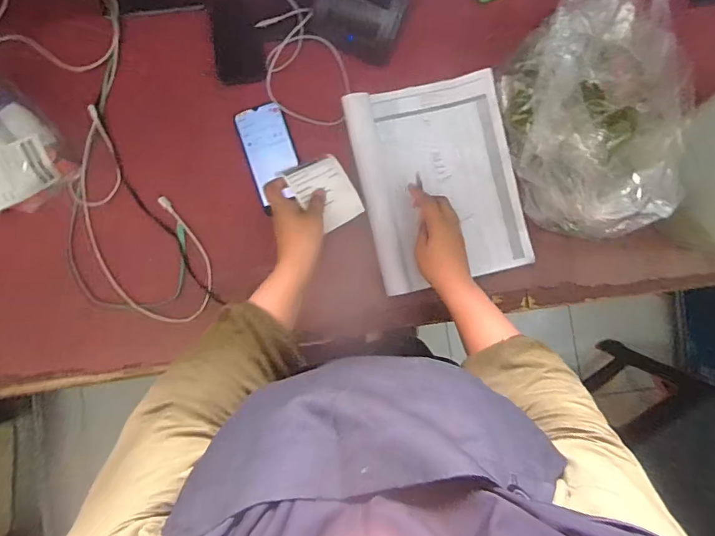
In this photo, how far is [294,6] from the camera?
0.671 m

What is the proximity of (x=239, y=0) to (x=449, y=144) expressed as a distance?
379 millimetres

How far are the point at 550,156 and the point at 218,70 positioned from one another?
0.510 meters

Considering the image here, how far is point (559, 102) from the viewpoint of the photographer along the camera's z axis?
59.6cm

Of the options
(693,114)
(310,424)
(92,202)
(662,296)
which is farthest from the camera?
(662,296)

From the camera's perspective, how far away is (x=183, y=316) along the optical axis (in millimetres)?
677

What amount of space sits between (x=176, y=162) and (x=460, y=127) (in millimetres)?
439

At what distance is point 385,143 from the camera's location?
67.0 centimetres

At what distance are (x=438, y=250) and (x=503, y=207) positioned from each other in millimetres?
156

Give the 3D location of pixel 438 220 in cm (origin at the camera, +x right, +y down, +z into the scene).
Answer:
(11.0, -6.5, 61.6)

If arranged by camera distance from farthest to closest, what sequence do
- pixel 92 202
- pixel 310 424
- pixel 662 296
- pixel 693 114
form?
pixel 662 296 > pixel 92 202 > pixel 693 114 > pixel 310 424

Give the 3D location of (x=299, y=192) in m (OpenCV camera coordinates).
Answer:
(-0.079, -0.101, 0.612)

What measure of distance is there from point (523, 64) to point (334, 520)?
2.054ft

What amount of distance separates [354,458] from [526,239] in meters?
0.490

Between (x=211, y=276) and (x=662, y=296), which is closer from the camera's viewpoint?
(x=211, y=276)

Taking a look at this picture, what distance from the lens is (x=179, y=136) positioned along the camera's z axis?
0.710 metres

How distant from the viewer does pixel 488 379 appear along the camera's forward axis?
0.497 metres

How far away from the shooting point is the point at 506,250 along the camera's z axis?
0.680 metres

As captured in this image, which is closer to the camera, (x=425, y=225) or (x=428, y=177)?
(x=425, y=225)

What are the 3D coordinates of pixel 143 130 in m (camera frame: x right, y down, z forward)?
(-0.334, -0.215, 0.709)

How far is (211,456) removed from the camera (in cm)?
34.0

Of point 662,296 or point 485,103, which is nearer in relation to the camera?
point 485,103

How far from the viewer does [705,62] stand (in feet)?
2.761
